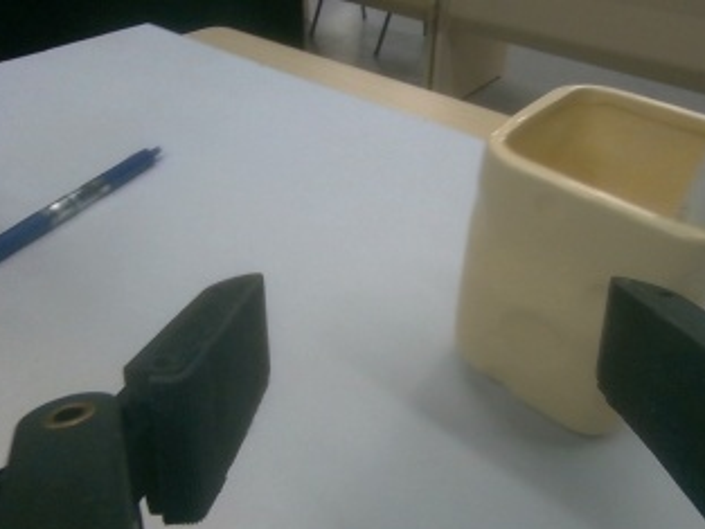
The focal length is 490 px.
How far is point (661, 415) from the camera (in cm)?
8.2
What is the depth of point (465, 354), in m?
0.229
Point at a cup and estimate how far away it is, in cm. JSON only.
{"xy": [589, 259], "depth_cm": 15.1}
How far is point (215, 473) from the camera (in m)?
0.074
